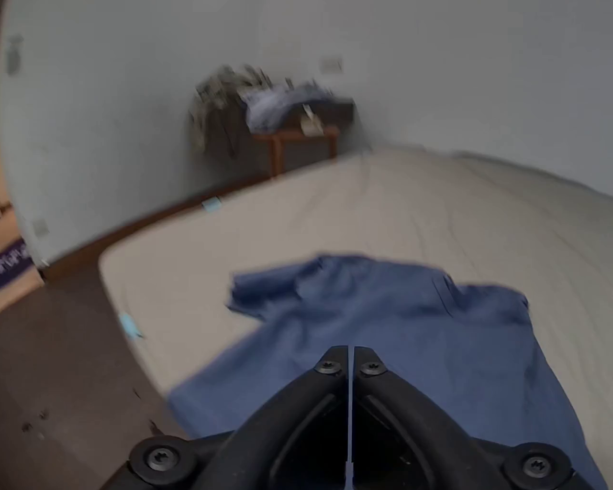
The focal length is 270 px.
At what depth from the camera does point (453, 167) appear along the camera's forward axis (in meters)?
0.96

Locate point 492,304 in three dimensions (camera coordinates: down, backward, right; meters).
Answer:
(0.093, -0.327, 0.266)

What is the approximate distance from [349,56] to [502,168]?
3.631 feet

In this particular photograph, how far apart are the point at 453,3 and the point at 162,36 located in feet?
5.65

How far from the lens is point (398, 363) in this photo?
28.7 centimetres

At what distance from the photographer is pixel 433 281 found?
373 millimetres

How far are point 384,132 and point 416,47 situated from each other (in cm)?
53.9

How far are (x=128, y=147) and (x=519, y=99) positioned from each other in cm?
218.4

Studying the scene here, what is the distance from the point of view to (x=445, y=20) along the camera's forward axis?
0.93 m

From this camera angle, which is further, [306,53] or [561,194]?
[306,53]

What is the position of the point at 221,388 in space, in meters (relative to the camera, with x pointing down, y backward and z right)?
(0.159, -0.273, -0.099)

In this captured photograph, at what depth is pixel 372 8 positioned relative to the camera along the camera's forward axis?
1129 mm

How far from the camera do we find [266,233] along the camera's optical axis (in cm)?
56.6

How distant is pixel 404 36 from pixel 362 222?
1246 millimetres

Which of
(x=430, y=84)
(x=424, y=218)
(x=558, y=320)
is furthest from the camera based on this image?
(x=430, y=84)

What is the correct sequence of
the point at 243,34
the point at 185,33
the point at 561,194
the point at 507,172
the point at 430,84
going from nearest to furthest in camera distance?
the point at 561,194 < the point at 507,172 < the point at 430,84 < the point at 185,33 < the point at 243,34

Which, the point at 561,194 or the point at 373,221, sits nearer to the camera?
the point at 373,221

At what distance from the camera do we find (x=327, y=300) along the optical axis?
0.37m

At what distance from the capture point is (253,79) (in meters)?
1.52

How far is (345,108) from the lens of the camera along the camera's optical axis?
1441 mm

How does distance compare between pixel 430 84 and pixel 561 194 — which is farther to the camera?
pixel 430 84

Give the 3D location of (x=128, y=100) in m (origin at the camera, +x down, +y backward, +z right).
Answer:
(-0.836, -1.299, -1.128)

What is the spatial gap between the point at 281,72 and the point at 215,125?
2.151 ft
